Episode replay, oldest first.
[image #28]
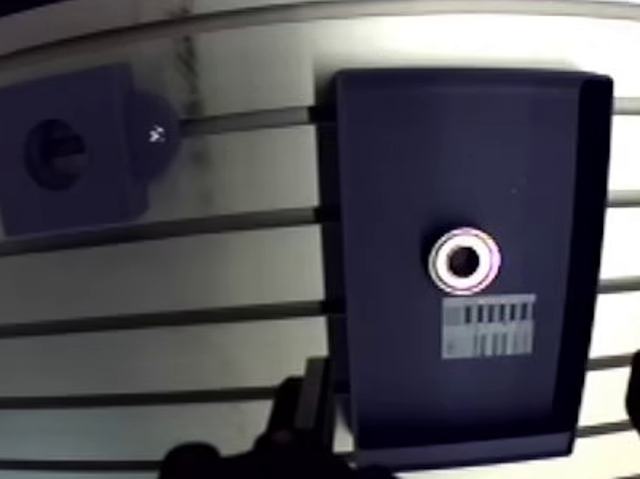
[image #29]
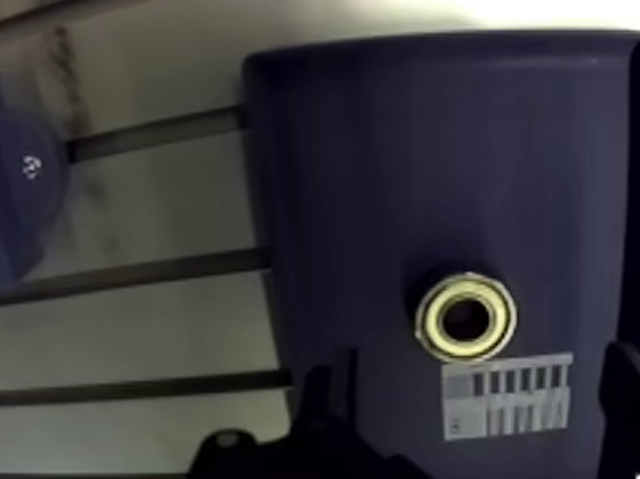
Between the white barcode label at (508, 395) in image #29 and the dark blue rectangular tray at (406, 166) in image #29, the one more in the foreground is the dark blue rectangular tray.
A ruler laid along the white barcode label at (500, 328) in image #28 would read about five centimetres.
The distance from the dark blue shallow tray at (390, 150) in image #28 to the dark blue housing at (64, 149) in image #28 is sixteen centimetres.
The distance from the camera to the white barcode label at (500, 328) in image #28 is thirty-two centimetres.
